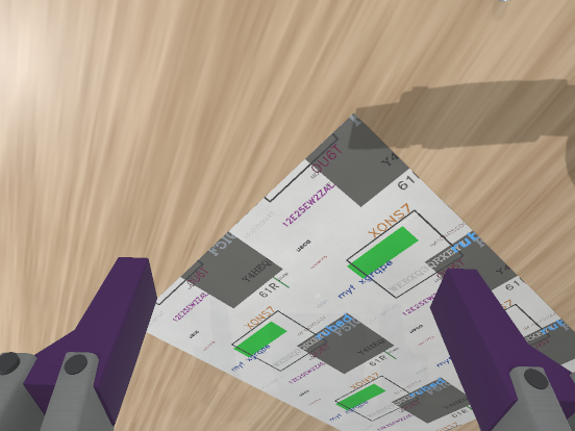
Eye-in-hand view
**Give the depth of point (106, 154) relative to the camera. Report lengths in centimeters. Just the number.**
18.7

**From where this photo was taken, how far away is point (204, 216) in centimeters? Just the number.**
21.1

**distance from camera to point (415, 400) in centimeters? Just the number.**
32.6

